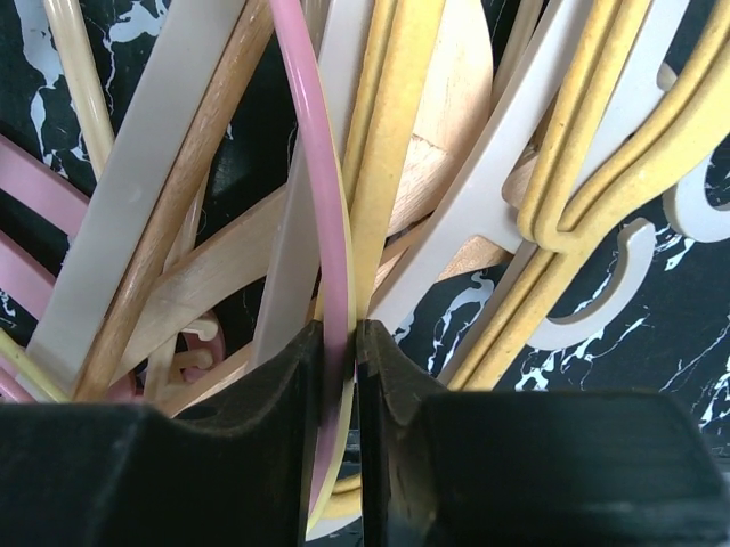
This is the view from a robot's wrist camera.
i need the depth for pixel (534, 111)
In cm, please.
About 15.0 cm.
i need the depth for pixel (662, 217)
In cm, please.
About 23.2 cm.
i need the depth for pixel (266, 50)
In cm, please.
About 16.3 cm.
